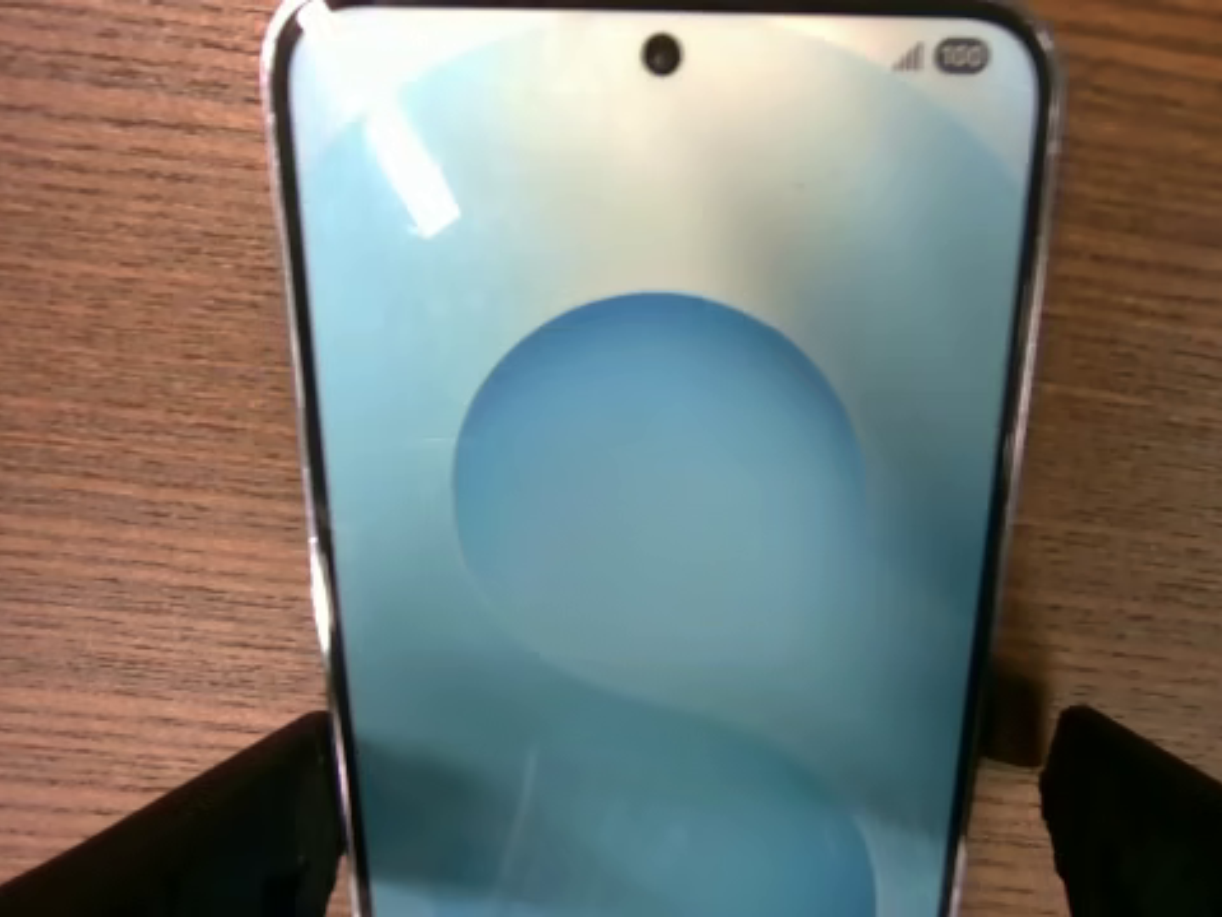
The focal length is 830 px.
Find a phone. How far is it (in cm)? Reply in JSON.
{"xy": [665, 225], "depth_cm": 7.5}
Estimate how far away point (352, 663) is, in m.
0.085
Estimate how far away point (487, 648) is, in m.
0.084
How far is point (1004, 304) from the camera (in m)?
0.080
